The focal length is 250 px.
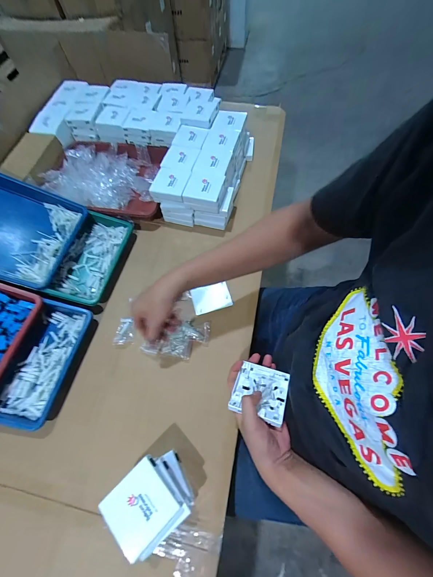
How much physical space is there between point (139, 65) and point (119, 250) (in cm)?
66.3

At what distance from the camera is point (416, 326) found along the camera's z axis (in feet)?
0.79

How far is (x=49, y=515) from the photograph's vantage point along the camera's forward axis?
1.340 ft

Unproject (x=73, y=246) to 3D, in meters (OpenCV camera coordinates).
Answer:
(-0.351, -0.103, 0.607)

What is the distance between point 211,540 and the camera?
392 millimetres

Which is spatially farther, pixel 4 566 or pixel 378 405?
pixel 4 566

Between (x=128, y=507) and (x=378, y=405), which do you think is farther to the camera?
(x=128, y=507)

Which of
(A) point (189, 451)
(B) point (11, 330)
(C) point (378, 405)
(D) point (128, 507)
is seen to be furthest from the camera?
(B) point (11, 330)

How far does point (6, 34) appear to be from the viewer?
1011mm

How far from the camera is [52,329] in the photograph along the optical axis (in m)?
0.54

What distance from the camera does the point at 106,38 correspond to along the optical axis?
0.76 m

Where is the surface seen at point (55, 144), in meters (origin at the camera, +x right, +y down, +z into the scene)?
(-0.449, -0.401, 0.689)

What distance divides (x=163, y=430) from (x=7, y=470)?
284 mm

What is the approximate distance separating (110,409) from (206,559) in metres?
0.30

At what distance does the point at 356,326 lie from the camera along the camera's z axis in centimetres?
31.9

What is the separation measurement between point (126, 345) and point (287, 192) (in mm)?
1557

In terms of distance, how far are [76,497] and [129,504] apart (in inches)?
6.03

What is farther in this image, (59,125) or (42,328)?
(59,125)

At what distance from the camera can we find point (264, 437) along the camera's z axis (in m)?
0.36

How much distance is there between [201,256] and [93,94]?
70.2 centimetres

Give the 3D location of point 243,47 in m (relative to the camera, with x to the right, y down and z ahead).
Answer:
(0.222, -1.998, 2.052)

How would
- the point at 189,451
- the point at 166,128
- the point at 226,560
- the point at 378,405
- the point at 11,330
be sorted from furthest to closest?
the point at 226,560
the point at 166,128
the point at 11,330
the point at 189,451
the point at 378,405

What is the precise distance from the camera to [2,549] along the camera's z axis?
386 millimetres
